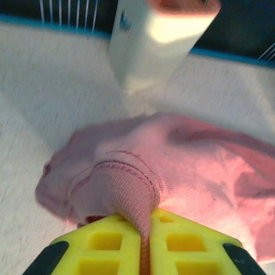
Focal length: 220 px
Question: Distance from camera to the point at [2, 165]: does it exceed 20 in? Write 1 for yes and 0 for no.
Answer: 0

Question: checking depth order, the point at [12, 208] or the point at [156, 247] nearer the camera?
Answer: point at [156, 247]

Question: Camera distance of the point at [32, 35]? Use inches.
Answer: 18.4

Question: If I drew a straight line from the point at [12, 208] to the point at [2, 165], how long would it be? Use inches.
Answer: 2.8

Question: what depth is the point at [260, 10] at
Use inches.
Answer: 20.4

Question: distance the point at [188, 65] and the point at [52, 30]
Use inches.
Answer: 13.0

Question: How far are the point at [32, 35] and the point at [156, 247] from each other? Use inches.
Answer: 20.7

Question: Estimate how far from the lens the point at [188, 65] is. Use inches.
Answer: 22.3

